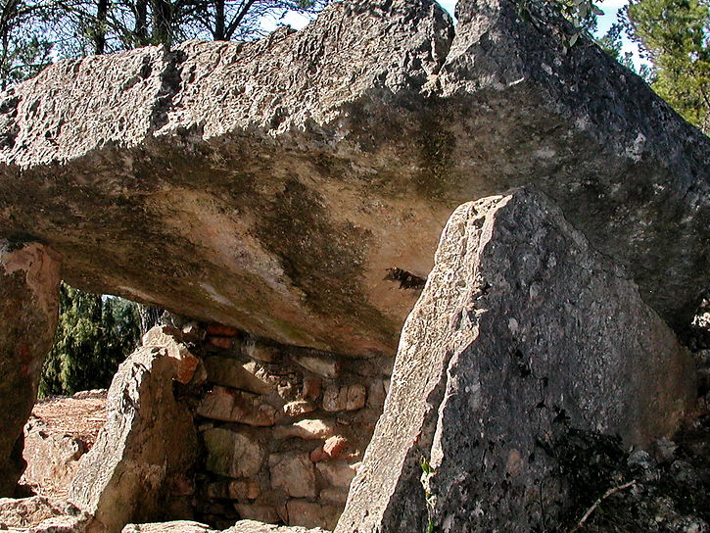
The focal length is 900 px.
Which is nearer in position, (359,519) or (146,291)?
(359,519)

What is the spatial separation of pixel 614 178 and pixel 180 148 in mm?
1663

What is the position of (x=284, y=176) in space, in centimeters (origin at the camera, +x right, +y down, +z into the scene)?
(-28, -36, 356)

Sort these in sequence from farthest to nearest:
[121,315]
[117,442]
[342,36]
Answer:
[121,315] → [117,442] → [342,36]

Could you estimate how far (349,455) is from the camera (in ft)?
16.7

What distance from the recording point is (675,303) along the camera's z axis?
12.6ft

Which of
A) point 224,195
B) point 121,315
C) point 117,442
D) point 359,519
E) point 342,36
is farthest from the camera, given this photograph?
point 121,315

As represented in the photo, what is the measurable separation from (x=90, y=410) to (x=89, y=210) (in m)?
3.64

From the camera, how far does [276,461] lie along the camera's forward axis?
17.2 feet

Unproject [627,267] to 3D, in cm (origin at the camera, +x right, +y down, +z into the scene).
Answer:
(108, 1, 360)

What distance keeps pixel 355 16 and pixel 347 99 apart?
32 centimetres

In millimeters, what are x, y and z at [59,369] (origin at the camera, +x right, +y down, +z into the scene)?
(-3194, 1116, 9589)

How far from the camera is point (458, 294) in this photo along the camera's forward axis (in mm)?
2836

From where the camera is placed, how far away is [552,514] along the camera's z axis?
2.84 m

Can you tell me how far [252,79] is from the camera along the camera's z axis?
3357 millimetres

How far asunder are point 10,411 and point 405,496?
2868 mm

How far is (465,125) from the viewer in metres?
3.04

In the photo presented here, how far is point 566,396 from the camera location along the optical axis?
3.00 metres

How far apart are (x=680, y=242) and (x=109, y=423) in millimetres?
3003

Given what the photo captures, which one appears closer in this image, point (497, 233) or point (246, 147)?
point (497, 233)

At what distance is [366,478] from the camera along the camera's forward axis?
2.69 meters

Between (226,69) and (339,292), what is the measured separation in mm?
1355

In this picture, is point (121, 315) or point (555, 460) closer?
point (555, 460)
